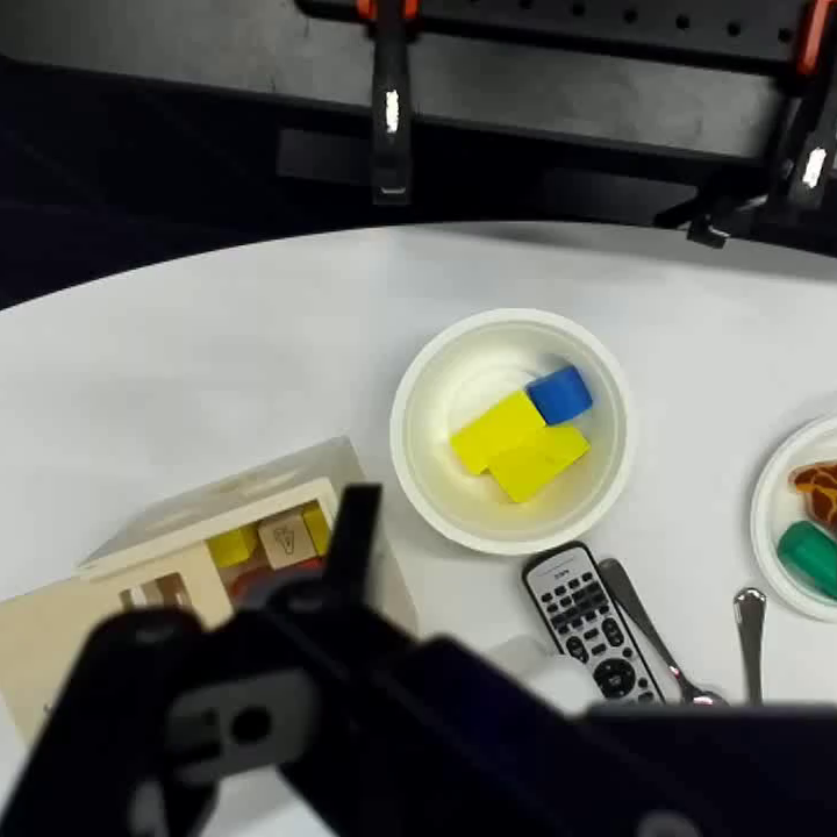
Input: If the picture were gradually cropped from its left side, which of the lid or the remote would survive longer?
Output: The remote
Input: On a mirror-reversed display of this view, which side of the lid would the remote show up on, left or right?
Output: Left
